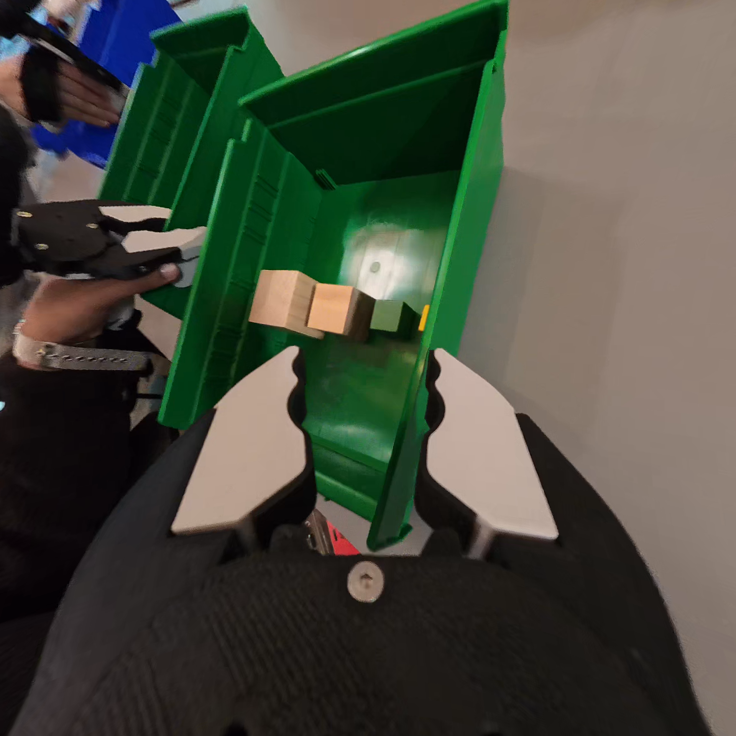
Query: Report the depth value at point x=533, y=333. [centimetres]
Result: 21.6cm.
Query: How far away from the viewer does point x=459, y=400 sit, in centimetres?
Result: 9.8cm.
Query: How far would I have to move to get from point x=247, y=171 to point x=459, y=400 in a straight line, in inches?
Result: 11.0in.
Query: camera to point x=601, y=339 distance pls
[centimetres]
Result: 19.6cm.
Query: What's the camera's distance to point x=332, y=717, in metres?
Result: 0.038m.
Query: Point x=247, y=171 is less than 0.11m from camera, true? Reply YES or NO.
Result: NO.
